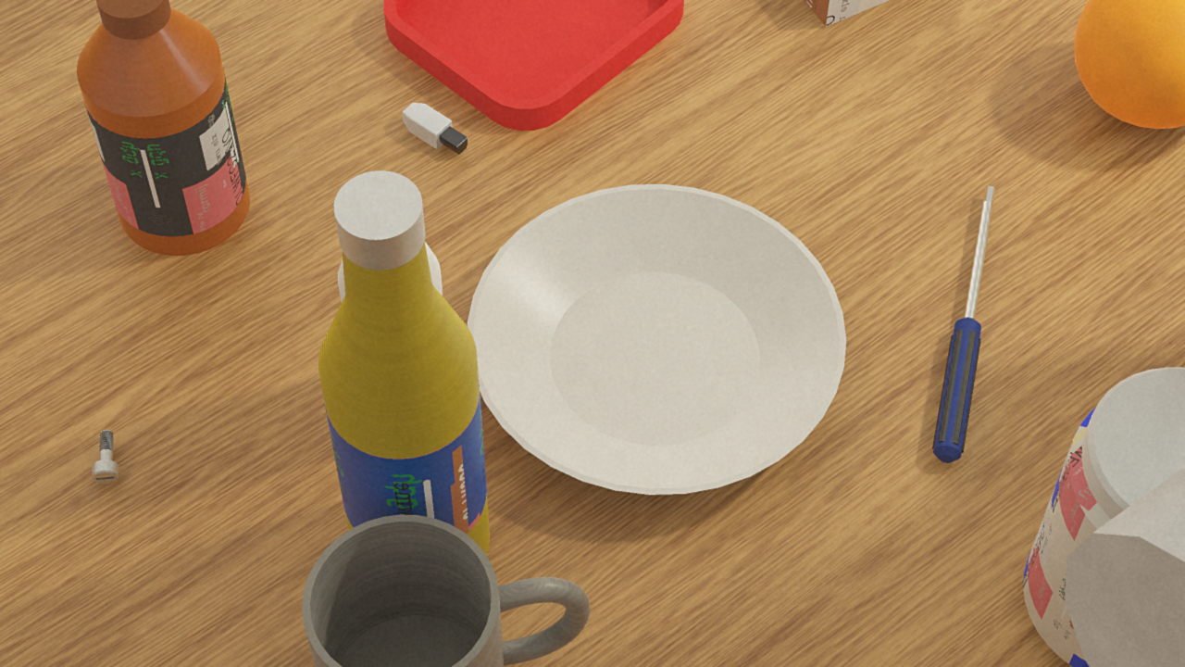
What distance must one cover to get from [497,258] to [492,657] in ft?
0.737

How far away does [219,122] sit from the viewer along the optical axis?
0.909 metres

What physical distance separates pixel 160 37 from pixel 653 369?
264 millimetres

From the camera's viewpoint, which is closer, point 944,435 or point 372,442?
point 372,442

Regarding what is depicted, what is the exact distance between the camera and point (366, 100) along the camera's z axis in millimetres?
1016

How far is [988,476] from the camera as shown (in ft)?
2.923

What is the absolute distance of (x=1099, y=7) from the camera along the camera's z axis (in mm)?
973

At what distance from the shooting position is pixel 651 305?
93.9cm

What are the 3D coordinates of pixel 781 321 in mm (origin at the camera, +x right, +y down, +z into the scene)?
(87, -5, 926)

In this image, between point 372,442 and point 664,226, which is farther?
point 664,226

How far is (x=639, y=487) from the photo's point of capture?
85.8 centimetres

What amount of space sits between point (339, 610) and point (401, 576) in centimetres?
2.9

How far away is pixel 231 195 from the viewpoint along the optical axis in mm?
947

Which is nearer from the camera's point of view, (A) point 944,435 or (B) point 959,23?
(A) point 944,435

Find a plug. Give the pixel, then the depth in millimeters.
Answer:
[433,128], 990 millimeters

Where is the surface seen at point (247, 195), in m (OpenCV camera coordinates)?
(-0.167, -0.067, 0.970)

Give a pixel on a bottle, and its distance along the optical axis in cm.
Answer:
(400, 371), 72.6 cm

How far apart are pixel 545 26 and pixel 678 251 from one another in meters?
0.165

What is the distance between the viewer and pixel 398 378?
728 mm
